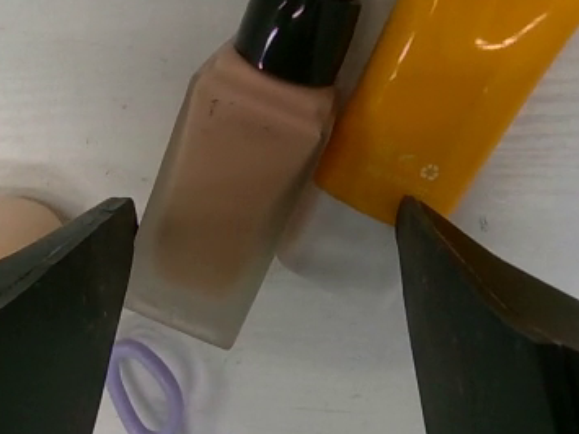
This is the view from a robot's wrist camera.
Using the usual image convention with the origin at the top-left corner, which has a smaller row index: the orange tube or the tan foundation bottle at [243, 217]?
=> The orange tube
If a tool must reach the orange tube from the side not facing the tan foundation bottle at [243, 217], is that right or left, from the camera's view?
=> Right
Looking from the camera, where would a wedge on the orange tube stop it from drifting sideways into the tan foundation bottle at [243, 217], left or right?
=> Left
